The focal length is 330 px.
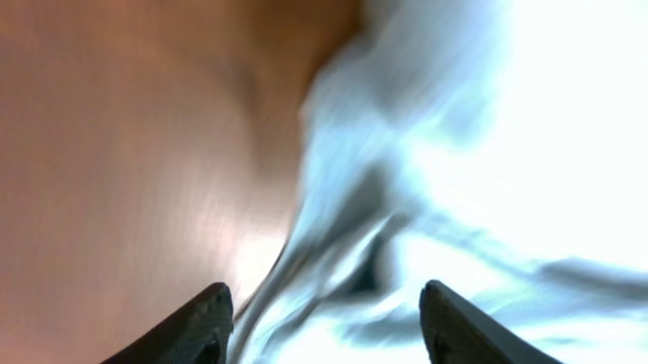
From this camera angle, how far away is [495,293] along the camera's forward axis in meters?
0.189

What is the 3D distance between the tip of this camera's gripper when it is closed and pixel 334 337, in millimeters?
105

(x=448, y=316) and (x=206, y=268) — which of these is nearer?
(x=448, y=316)

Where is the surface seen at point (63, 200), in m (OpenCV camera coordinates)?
(-0.119, 0.008, 0.147)

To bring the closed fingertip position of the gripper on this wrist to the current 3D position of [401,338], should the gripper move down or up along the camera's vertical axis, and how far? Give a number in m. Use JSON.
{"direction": "down", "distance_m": 0.057}

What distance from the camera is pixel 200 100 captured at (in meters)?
0.142

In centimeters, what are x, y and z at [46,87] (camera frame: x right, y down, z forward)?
(-11.5, -3.9, 13.3)

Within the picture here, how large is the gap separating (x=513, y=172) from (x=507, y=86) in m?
0.045

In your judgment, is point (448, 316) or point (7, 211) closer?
point (448, 316)

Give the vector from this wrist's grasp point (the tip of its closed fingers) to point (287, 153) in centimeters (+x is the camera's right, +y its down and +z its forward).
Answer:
(-1.8, -4.7, 5.8)

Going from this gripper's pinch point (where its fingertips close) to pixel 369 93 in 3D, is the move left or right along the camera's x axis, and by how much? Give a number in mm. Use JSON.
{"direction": "right", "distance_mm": 20}

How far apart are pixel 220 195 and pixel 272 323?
0.079m

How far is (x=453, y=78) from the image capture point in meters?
0.152

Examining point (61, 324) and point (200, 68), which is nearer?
point (200, 68)

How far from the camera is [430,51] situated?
0.147 meters

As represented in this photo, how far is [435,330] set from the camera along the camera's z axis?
84mm

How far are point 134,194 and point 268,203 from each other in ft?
0.202

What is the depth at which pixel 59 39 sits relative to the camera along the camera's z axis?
0.420 feet

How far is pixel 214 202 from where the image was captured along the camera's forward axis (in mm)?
157

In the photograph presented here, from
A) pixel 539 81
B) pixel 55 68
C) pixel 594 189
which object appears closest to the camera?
pixel 55 68

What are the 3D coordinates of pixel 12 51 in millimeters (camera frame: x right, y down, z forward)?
(-123, -51, 127)

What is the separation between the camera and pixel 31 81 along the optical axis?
13.1 cm

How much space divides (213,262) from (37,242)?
79 millimetres

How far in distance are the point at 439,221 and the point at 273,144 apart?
0.095 meters

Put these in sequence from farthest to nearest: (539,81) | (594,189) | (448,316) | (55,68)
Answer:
(594,189)
(539,81)
(55,68)
(448,316)

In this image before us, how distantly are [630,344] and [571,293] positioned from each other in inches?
2.64

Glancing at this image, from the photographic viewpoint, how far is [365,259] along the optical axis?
175mm
